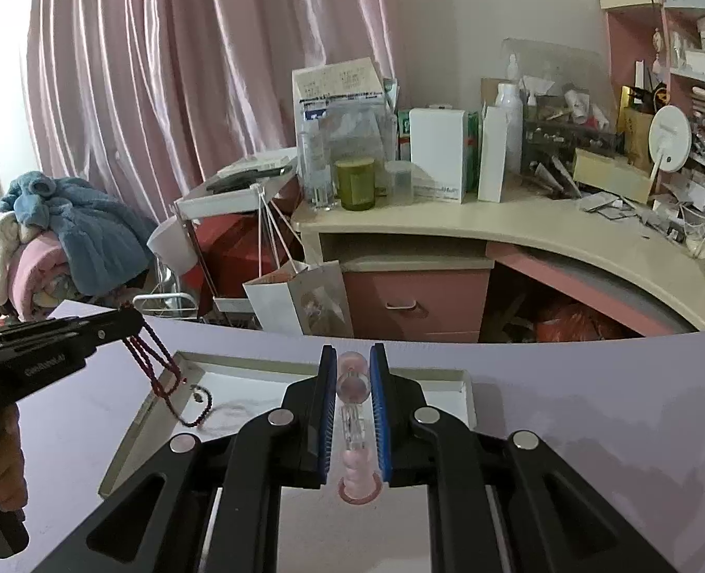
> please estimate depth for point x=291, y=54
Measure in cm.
72.8 centimeters.
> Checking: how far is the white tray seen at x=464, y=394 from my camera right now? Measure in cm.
25.2 centimeters.
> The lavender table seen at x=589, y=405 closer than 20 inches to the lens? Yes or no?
Yes.
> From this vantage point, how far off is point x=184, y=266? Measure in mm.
616 millimeters.
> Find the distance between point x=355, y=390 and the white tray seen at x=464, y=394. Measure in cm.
17.6 centimeters.
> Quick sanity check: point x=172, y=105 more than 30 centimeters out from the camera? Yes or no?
Yes.
